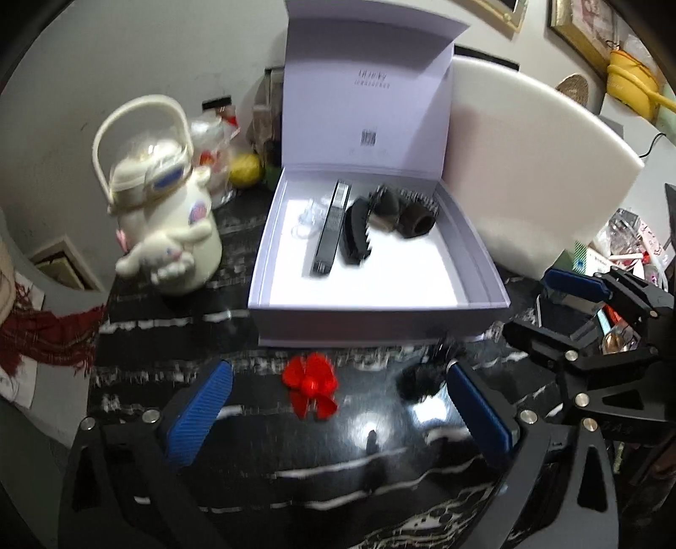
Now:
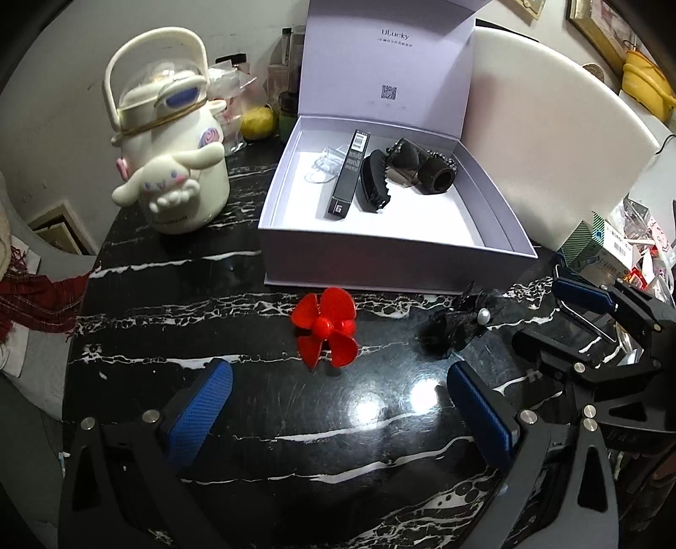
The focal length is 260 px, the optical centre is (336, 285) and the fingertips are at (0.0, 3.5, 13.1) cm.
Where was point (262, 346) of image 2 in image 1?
[260, 398]
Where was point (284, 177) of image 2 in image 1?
[270, 242]
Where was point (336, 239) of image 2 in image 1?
[318, 312]
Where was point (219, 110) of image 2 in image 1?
[205, 180]
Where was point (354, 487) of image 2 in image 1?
[341, 513]
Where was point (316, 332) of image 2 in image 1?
[303, 391]
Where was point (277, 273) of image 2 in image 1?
[269, 335]
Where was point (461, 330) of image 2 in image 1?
[432, 381]
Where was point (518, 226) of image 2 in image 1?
[493, 275]
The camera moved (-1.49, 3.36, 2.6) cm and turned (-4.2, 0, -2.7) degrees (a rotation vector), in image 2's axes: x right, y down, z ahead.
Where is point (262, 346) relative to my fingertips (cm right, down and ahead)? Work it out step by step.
Match in image 1: (260, 398)
Lens distortion: too large to triangulate
Depth by eye: about 17.3 cm
Right of the camera: about -5.2 cm
Down from the camera: about 4.2 cm
From the fingertips = (right, down, depth) - fingertips = (-5.2, 4.2, 17.3) - (0.0, 3.5, 13.1) = (-5.2, 0.7, 4.2) cm
Between the fingers? no
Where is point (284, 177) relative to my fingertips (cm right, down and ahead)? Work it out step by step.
Match in image 1: (270, 242)
Lens distortion: too large to triangulate
Depth by eye: about 22.6 cm
Right of the camera: about -4.9 cm
Down from the camera: about -10.2 cm
From the fingertips = (right, down, depth) - fingertips = (-4.9, -10.2, 22.6) - (0.0, 3.5, 13.1) = (-4.9, -13.7, 9.5) cm
Between the fingers? no
